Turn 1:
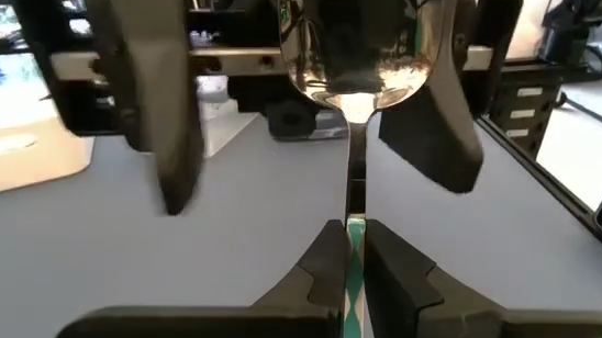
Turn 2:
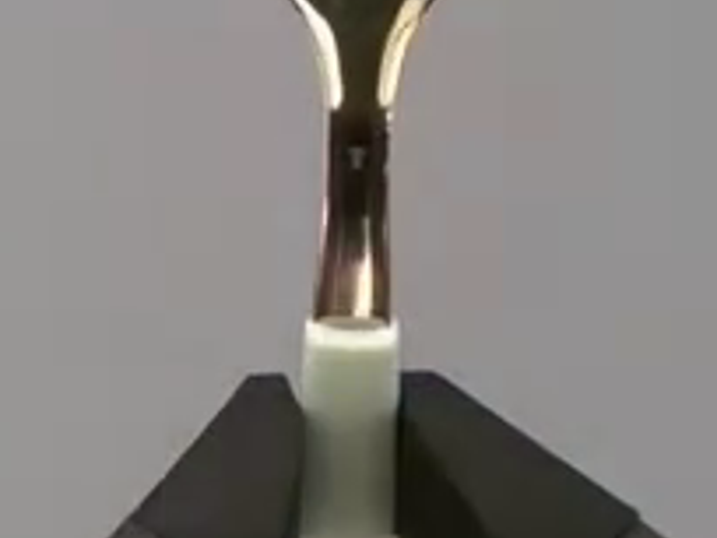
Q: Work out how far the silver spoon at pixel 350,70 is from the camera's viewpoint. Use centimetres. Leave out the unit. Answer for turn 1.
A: 9.6
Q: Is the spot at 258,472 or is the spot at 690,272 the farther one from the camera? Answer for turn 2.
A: spot at 690,272
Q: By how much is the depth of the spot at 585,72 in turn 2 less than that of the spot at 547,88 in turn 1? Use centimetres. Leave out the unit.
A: 36.0
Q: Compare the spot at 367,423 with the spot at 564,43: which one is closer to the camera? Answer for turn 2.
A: spot at 367,423
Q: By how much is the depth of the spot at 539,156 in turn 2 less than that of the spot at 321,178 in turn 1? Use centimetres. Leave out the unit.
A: 14.6
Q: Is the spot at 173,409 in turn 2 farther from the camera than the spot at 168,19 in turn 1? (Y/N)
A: Y.
